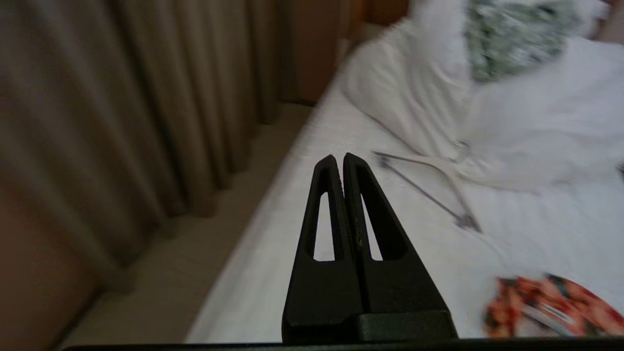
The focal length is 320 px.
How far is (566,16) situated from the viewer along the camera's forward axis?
1.02 m

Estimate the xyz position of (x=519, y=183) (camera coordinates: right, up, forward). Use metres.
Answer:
(0.699, -0.014, 1.051)

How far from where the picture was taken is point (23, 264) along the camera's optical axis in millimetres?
934

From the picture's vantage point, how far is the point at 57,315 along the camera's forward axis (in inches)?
43.71

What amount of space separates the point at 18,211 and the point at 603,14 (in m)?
2.08

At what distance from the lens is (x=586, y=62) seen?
1002 millimetres

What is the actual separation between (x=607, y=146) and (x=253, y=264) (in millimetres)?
1167

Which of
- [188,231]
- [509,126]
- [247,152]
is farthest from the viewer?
[247,152]

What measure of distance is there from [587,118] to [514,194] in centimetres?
30.8

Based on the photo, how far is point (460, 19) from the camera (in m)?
1.05

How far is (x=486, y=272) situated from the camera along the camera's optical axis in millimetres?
865

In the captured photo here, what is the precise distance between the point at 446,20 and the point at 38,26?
1.14 meters

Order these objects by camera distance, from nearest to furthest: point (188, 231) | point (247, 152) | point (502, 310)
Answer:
point (502, 310)
point (188, 231)
point (247, 152)

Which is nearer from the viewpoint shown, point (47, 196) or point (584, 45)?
point (47, 196)

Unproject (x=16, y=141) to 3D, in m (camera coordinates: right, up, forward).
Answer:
(-0.682, 0.087, 0.730)

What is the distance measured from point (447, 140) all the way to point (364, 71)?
460mm

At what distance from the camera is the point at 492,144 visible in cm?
103.4

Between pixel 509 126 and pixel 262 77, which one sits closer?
pixel 509 126

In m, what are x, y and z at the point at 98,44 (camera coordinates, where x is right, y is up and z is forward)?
(-0.543, 0.345, 0.804)

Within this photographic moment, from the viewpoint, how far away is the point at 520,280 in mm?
769

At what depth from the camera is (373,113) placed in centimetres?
129.2

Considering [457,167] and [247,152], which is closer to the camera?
[457,167]

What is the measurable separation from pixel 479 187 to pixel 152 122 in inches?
45.75
